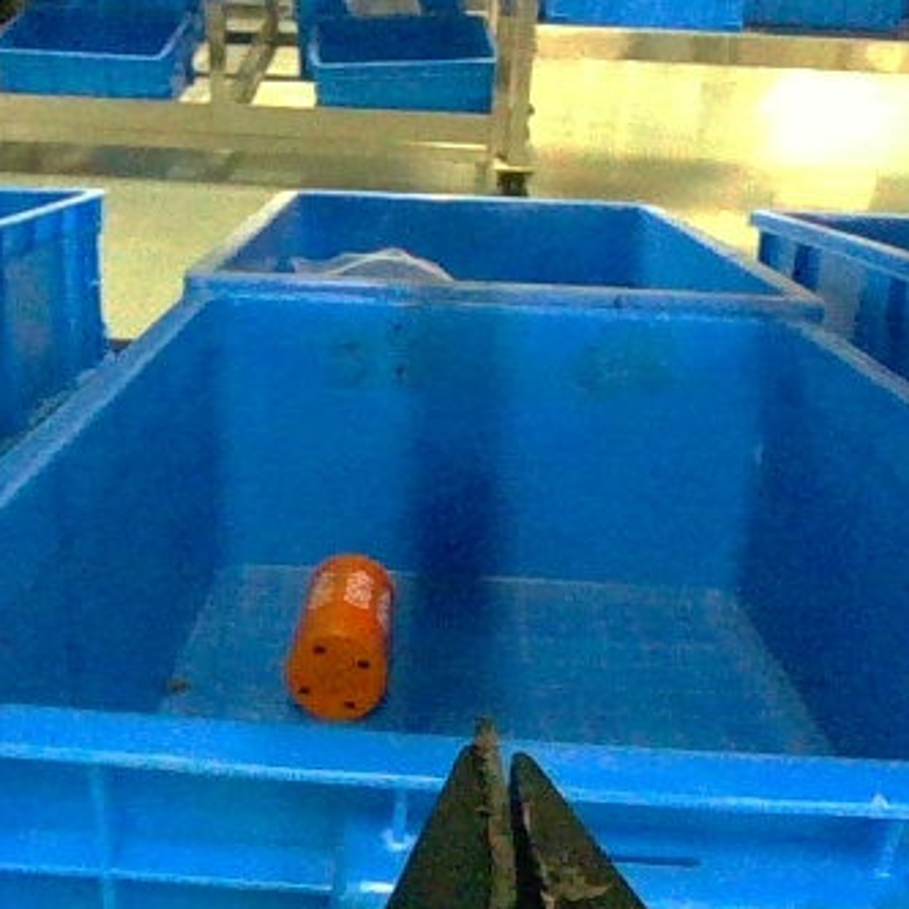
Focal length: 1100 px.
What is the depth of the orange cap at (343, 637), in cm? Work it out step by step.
Real size ≈ 4.1 cm
Edges: (295, 634), (390, 641)
Size in pixels = √((390 − 295)² + (641 − 634)²) = 95 px
Depth = focal length × real size / size in pixels = 1100 × 4.1 / 95 = 47.5 cm
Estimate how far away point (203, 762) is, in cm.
18.0
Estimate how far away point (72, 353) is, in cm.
94.1
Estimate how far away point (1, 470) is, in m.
0.309
